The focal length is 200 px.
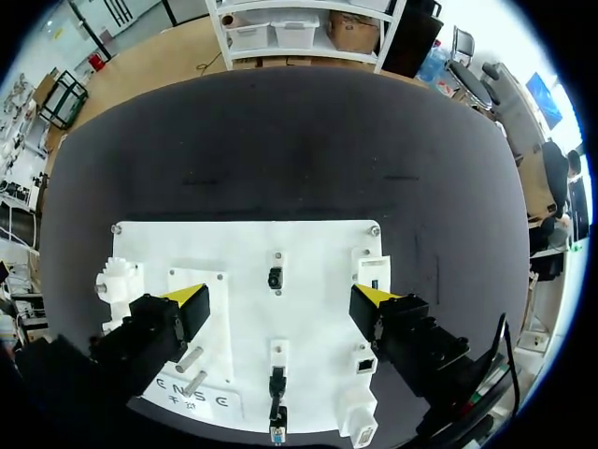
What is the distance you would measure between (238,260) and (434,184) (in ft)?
0.753

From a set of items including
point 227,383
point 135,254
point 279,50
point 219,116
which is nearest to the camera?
point 227,383

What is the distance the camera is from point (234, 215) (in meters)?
0.181

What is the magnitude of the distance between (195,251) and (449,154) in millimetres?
330

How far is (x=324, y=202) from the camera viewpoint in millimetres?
182

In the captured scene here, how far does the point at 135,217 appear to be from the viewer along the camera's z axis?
181 mm

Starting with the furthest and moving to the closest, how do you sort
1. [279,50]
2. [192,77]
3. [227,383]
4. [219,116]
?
[192,77] → [279,50] → [219,116] → [227,383]

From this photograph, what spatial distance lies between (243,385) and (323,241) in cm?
16.7

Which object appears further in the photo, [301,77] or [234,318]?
[301,77]

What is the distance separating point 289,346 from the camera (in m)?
0.150

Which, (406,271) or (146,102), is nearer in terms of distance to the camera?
(406,271)

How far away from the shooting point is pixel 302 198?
0.183m

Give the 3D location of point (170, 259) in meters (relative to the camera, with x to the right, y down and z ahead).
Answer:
(-0.114, 0.040, 0.165)

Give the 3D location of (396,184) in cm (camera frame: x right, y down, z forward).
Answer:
(11.5, -3.6, 18.6)

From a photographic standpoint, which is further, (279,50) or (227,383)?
(279,50)

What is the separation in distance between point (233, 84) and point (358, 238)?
9.63 inches

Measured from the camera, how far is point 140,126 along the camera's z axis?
0.677ft

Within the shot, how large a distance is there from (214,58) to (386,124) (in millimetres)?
1591

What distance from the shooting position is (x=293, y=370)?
14.5 cm

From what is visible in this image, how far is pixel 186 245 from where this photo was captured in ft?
0.551

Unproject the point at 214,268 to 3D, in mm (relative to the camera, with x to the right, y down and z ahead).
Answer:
(-65, 45, 164)

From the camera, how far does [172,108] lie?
210mm

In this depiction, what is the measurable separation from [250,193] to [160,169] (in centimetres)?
11.9
